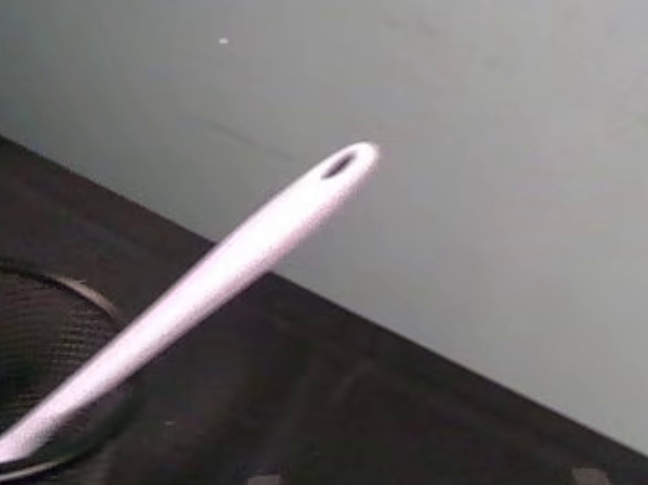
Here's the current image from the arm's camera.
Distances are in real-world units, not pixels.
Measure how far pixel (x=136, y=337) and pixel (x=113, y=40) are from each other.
687 mm
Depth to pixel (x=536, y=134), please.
680 mm
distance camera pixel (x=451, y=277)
765 mm
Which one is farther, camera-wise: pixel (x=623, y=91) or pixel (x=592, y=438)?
pixel (x=623, y=91)
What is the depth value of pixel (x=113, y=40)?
799 mm
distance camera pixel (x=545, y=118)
671 mm
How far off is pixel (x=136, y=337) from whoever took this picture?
184 mm
